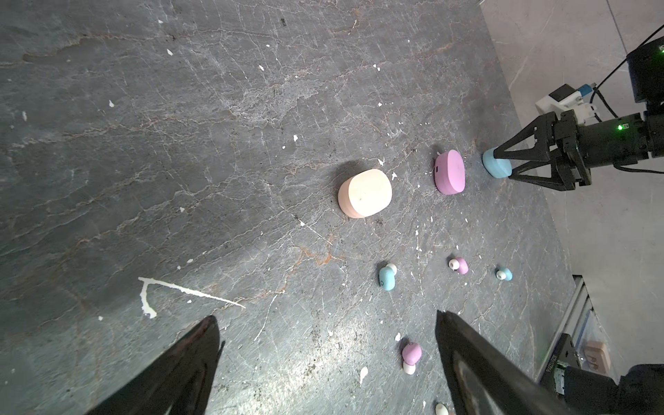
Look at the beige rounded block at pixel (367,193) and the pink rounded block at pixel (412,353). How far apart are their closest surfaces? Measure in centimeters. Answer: ~13.4 centimetres.
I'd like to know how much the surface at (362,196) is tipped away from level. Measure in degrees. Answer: ~4°.
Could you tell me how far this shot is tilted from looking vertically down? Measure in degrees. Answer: ~33°.
